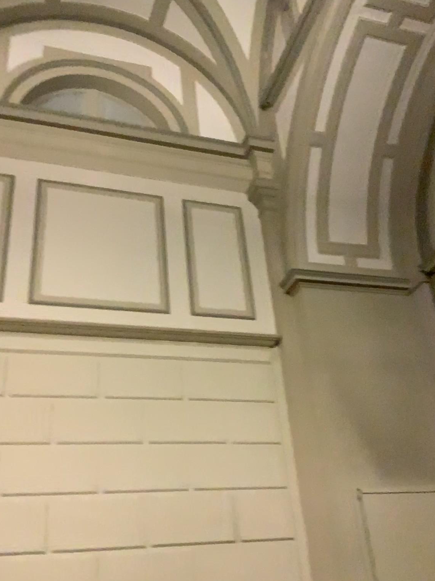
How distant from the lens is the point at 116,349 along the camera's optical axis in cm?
479

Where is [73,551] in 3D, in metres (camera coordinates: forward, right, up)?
(3.96, -0.93, -1.69)

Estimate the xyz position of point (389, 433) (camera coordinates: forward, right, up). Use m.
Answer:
(4.74, 1.34, -1.11)

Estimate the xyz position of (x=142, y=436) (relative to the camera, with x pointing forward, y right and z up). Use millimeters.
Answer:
(4499, -552, -1071)

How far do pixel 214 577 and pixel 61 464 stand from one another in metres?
1.28

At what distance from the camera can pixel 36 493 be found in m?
4.07

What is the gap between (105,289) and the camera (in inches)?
196

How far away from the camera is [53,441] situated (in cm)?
428

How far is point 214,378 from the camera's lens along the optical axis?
16.1ft

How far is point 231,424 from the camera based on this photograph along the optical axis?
4753 millimetres

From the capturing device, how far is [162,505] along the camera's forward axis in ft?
14.0

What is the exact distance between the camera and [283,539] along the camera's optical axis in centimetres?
441

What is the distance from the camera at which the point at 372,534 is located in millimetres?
4237
